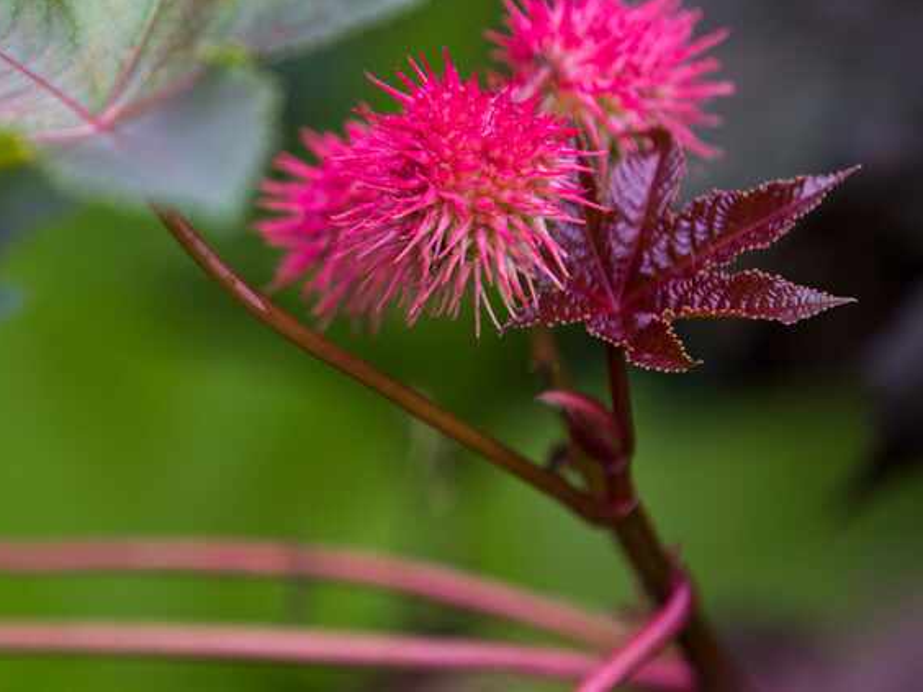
the pink spiny bur at (x=426, y=203) est. width (cm) ... 3.7
distance from camera to the curved stem at (x=234, y=561) (cm) ... 35.1
